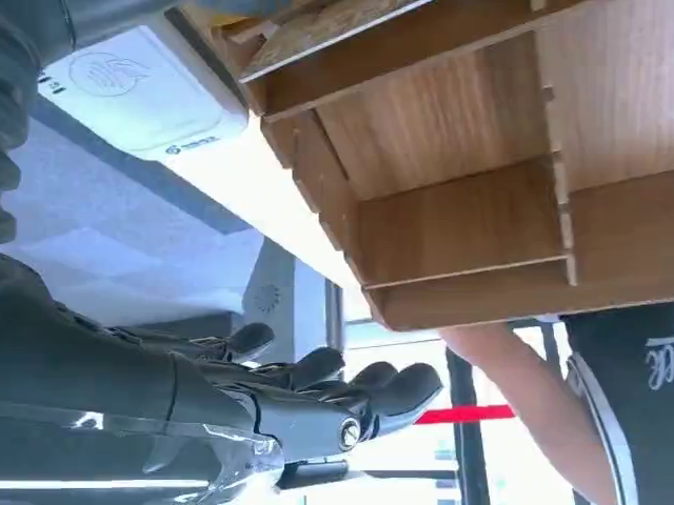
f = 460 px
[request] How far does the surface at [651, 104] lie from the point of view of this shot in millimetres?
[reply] 195
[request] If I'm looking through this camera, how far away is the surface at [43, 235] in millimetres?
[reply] 2167
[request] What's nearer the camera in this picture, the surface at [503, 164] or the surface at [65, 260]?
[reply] surface at [503, 164]
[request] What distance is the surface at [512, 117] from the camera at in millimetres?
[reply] 207
